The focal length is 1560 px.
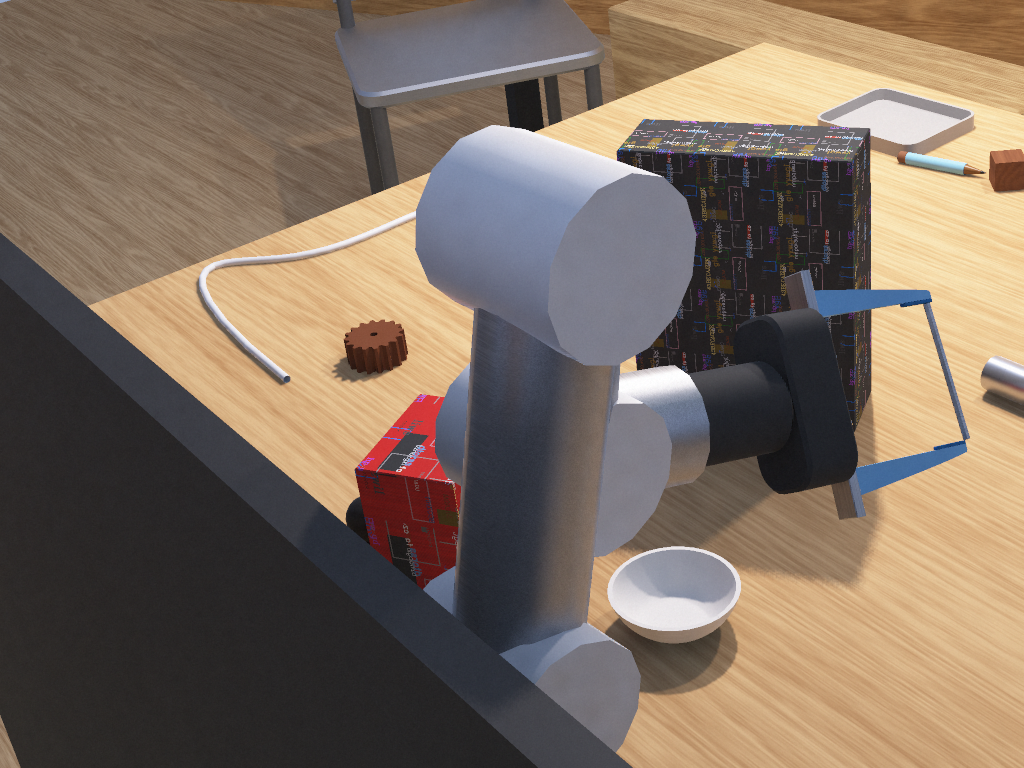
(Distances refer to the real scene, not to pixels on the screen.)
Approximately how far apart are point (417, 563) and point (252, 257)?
56.7cm

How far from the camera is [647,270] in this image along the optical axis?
603 millimetres

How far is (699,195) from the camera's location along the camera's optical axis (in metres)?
1.084

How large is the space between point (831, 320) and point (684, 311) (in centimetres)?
10.8

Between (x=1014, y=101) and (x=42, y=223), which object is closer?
(x=1014, y=101)

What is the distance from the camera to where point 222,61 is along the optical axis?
4365 mm

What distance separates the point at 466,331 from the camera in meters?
1.339

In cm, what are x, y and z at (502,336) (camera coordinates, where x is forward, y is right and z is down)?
(61.4, -0.4, -1.9)

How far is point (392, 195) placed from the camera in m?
1.607

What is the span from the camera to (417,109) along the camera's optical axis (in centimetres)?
385.4

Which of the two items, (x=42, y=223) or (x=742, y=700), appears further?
(x=42, y=223)

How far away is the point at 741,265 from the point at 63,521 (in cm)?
49.5

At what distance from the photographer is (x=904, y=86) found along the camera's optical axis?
1.691 m

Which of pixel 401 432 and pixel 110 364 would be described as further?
pixel 401 432

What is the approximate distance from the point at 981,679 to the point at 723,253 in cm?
35.1

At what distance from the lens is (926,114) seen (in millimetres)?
1611

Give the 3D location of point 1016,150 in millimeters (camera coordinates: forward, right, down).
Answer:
(1449, 469, -217)
